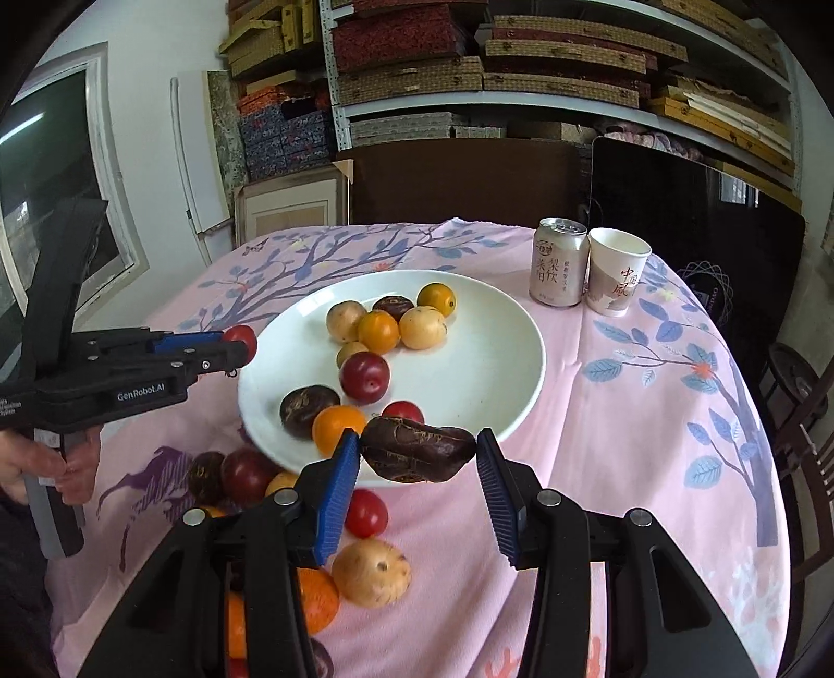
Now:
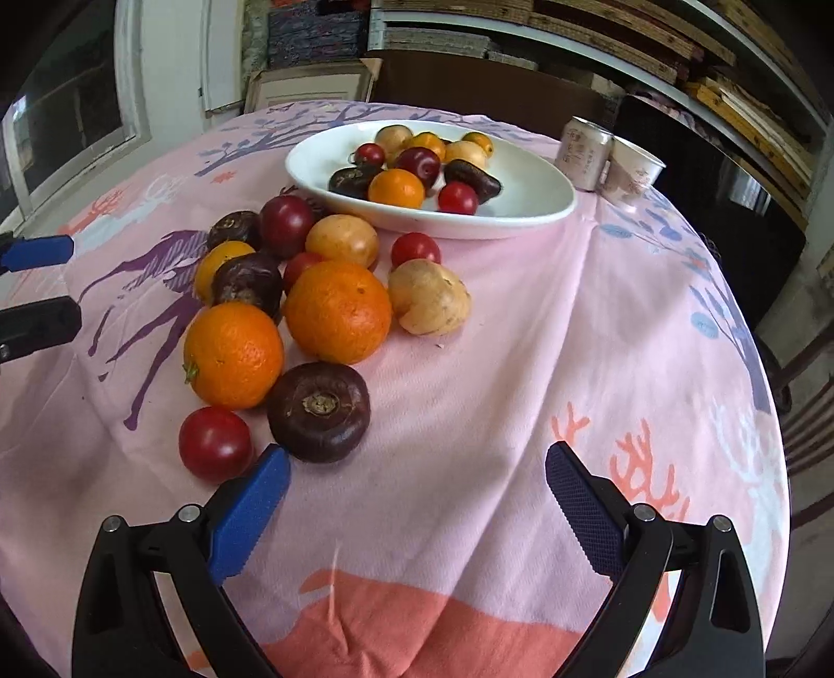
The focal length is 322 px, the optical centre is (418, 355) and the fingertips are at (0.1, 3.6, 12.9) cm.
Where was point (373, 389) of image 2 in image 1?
[333, 646]
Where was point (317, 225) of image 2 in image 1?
[272, 482]
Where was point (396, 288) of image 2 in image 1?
[336, 580]
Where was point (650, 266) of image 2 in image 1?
[641, 412]
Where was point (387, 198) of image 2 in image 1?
[328, 449]
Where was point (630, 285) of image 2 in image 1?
[610, 463]
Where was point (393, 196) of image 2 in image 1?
[333, 447]
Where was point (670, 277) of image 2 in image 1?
[664, 419]
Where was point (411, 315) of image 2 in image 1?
[354, 601]
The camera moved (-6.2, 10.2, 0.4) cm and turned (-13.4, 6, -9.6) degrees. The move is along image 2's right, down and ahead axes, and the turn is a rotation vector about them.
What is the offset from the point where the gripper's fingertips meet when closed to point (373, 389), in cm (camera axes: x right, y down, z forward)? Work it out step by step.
Match in image 1: (333, 646)
Lens distortion: too large to triangulate
Depth by eye ≈ 14.1 cm
Right of the camera = (x − centre x) × depth ÷ focal length = (373 − 418) × 14.1 ÷ 322 = -2.0 cm
Down from the camera = (y − centre y) × depth ÷ focal length = (389 − 355) × 14.1 ÷ 322 = 1.5 cm
Offset = (right, down, depth) − fingertips = (-2.0, 1.5, 14.1) − (0.1, 3.6, 12.9) = (-2.1, -2.1, 1.2) cm
Would closing now pinch that exact spot? no
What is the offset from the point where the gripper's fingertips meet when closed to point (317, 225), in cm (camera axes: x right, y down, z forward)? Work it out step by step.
Match in image 1: (272, 482)
Lens distortion: too large to triangulate
Depth by eye ≈ 17.1 cm
Right of the camera ≈ -6.0 cm
Down from the camera ≈ -7.7 cm
Offset = (right, down, depth) − fingertips = (-6.0, -7.7, 17.1) − (0.1, 3.6, 12.9) = (-6.1, -11.3, 4.2) cm
Would closing now pinch that exact spot? no
